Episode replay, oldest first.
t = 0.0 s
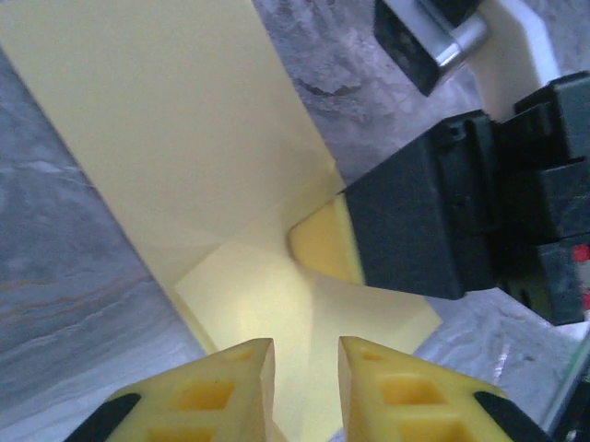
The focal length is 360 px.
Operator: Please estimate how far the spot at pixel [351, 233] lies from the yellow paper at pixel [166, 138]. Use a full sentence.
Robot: The vector from the spot at pixel [351, 233] to the yellow paper at pixel [166, 138] has a length of 7.9 cm.
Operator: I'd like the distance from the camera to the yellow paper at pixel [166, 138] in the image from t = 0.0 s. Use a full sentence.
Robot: Relative to the camera, the yellow paper at pixel [166, 138] in the image from t = 0.0 s sits at a depth of 13.8 cm.
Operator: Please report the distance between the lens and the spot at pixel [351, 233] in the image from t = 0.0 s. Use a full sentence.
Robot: The range from the camera to the spot at pixel [351, 233] in the image from t = 0.0 s is 13.1 cm.
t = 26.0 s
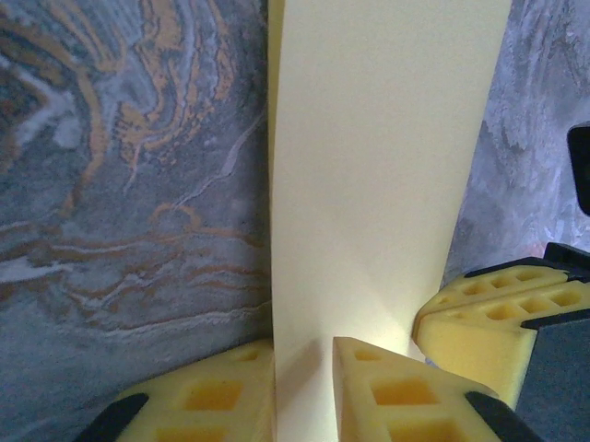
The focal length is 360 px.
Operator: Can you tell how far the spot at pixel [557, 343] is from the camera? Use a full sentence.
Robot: The camera's distance to the spot at pixel [557, 343] comes out to 11.8 cm.
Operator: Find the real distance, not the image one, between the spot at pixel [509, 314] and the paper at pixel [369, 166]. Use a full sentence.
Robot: The estimated distance from the paper at pixel [369, 166] to the spot at pixel [509, 314] is 8.3 cm.
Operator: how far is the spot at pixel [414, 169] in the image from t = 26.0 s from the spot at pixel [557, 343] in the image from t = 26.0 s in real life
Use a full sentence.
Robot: The spot at pixel [557, 343] in the image from t = 26.0 s and the spot at pixel [414, 169] in the image from t = 26.0 s are 7.5 cm apart.
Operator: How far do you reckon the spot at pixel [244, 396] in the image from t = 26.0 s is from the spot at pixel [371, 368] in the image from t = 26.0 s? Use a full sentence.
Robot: The spot at pixel [371, 368] in the image from t = 26.0 s lies at a distance from the spot at pixel [244, 396] in the image from t = 26.0 s of about 2.5 cm.
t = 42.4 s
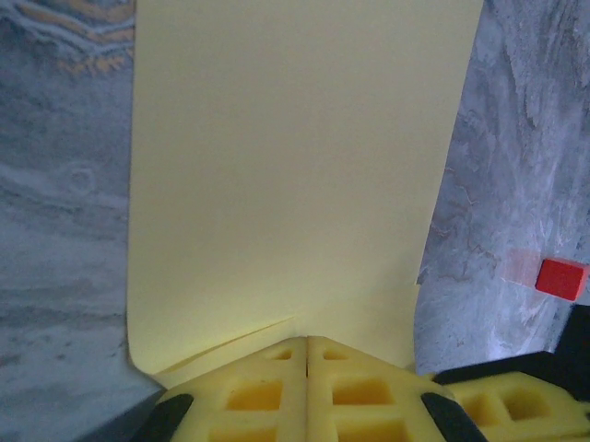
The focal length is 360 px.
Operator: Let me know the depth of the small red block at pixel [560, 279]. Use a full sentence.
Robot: The camera is separated from the small red block at pixel [560, 279] by 31.2 cm.
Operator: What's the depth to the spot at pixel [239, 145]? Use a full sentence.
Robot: Relative to the camera, the spot at pixel [239, 145] sits at a depth of 6.5 cm.
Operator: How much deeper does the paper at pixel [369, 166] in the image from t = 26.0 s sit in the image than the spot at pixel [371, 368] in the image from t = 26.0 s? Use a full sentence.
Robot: Compared with the spot at pixel [371, 368] in the image from t = 26.0 s, the paper at pixel [369, 166] in the image from t = 26.0 s is farther from the lens by 2.8 cm.
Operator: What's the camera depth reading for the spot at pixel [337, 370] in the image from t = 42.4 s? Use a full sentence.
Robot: From where the picture was taken, the spot at pixel [337, 370] in the image from t = 42.4 s is about 7.1 cm away.
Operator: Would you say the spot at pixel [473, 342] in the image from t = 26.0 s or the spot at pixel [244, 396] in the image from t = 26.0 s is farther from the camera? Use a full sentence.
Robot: Of the two, the spot at pixel [473, 342] in the image from t = 26.0 s and the spot at pixel [244, 396] in the image from t = 26.0 s, the farther is the spot at pixel [473, 342] in the image from t = 26.0 s.
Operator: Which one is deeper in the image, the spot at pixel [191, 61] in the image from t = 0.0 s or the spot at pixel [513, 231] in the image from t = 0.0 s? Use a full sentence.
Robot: Of the spot at pixel [513, 231] in the image from t = 0.0 s and the spot at pixel [191, 61] in the image from t = 0.0 s, the more distant from the viewpoint is the spot at pixel [191, 61] in the image from t = 0.0 s.
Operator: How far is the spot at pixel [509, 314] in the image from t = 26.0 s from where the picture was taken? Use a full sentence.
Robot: The depth of the spot at pixel [509, 314] in the image from t = 26.0 s is 13.2 cm.
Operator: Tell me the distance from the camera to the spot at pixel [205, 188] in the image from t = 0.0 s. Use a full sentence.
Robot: Along the camera's viewing axis, the spot at pixel [205, 188] in the image from t = 0.0 s is 14.4 cm out.
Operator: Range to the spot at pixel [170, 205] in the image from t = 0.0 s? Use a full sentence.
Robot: The z-distance from the camera to the spot at pixel [170, 205] in the image from t = 0.0 s is 13.7 cm.
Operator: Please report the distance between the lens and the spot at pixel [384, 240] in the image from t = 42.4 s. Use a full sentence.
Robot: The distance from the camera to the spot at pixel [384, 240] in the image from t = 42.4 s is 11.0 cm.
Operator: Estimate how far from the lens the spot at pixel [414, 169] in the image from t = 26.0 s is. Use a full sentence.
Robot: The spot at pixel [414, 169] in the image from t = 26.0 s sits 11.6 cm from the camera.
